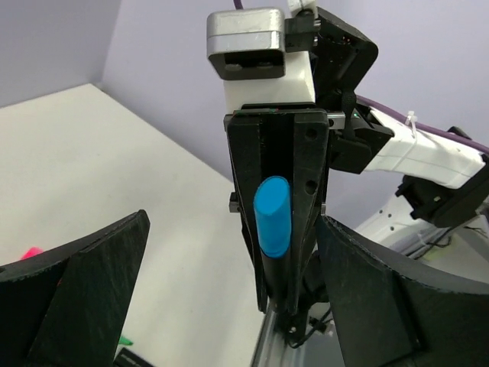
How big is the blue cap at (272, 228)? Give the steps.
True size ≈ 4.3 cm
Endpoints: (271, 176), (274, 257)
Size in the image = √((274 - 271)² + (257 - 176)²) = 81 px
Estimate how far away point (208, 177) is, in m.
0.83
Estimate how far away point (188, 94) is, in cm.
82.7
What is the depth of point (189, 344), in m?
0.50
